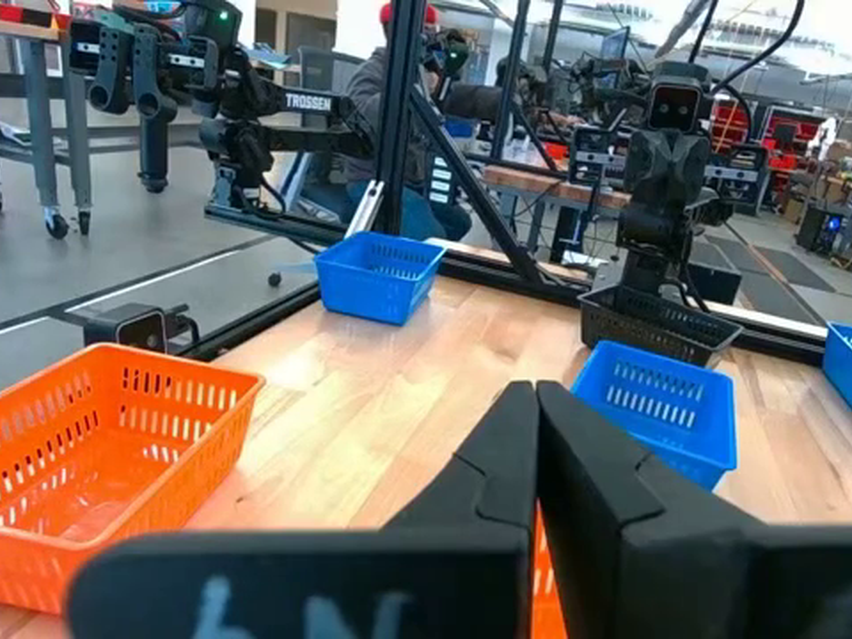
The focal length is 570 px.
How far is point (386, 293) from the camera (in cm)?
58.2
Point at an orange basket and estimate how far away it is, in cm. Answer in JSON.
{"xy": [80, 464], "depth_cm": 32.7}
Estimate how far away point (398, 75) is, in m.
0.711
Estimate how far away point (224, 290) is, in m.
2.653
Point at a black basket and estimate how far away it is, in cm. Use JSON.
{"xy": [664, 336], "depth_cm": 56.9}
